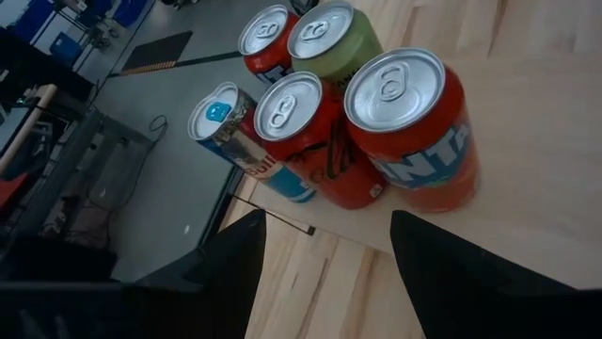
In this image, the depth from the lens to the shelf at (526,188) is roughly 21.3 centimetres.
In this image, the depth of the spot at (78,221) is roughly 207.4 centimetres.
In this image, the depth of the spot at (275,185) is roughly 27.3 centimetres.
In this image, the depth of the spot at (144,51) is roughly 342.3 centimetres.
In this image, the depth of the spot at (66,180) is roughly 203.7 centimetres.
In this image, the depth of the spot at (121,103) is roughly 310.3 centimetres.
